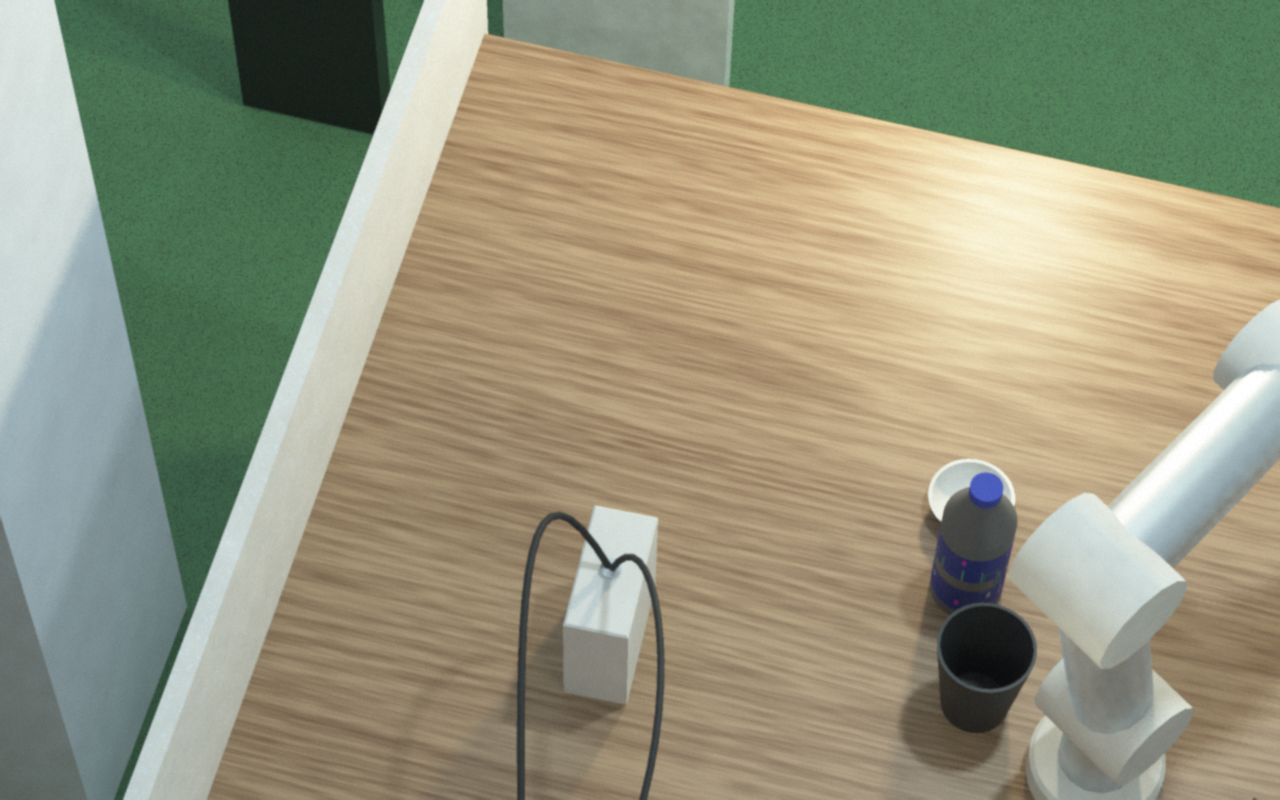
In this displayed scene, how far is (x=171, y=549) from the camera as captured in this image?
12.624 feet

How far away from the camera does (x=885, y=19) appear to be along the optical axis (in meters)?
4.468

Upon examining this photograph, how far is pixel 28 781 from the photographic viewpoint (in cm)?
373.4

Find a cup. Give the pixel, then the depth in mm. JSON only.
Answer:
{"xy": [983, 664], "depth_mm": 3028}

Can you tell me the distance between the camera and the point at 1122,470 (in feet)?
10.367

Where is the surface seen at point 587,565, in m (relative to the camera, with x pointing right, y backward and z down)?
(-0.047, -2.943, 0.148)

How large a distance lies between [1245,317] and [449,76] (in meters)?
0.824

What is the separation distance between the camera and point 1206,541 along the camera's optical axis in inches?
122.86

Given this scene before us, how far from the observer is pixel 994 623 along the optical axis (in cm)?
297.5

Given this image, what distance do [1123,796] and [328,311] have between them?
33.03 inches

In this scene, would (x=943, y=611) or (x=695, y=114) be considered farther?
(x=695, y=114)

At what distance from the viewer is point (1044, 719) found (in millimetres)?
2984

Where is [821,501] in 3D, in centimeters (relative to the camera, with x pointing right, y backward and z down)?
(17.2, -313.7, 9.6)

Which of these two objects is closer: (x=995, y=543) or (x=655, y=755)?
(x=655, y=755)

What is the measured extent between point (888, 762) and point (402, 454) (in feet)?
1.819

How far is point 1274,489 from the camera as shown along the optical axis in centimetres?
315.1

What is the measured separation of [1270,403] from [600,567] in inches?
24.54

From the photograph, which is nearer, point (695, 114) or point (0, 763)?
point (695, 114)
